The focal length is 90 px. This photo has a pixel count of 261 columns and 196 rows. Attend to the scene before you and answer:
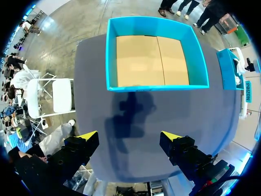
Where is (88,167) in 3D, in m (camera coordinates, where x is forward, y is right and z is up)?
(1.243, -0.872, -1.411)

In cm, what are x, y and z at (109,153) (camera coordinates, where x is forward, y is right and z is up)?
(39.5, -11.1, -29.5)

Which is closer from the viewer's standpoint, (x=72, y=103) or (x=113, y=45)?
(x=113, y=45)

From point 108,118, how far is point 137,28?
1.435ft

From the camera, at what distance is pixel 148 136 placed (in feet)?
1.257

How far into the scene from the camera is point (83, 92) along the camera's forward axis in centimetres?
37.9

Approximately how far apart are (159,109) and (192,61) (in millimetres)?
285

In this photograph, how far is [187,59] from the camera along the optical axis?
1.087 feet

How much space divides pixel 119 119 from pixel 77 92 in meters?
0.253

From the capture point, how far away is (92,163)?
404 millimetres

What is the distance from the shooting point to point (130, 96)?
1.229ft

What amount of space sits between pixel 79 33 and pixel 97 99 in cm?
175.6

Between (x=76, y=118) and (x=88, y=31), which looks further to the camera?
(x=88, y=31)

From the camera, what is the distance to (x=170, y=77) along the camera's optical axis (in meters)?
0.360

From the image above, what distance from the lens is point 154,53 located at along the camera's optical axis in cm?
35.4

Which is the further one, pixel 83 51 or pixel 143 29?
pixel 83 51

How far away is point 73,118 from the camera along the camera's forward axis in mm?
1209

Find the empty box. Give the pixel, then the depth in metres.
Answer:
(157,86), 0.229 metres
